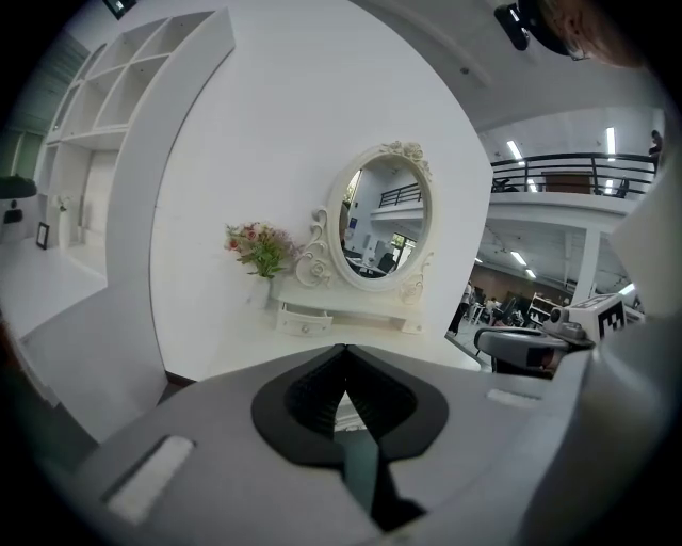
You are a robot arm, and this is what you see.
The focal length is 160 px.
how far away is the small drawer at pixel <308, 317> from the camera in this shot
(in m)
The depth is 0.485 m.

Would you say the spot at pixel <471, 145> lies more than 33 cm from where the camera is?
yes

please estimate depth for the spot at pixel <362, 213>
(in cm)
It's roughly 66.3 cm from the lens.

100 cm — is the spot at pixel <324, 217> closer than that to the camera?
yes

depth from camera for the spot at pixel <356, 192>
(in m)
0.626 m or so.

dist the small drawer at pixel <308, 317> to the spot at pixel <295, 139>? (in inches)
About 25.9 in apart.

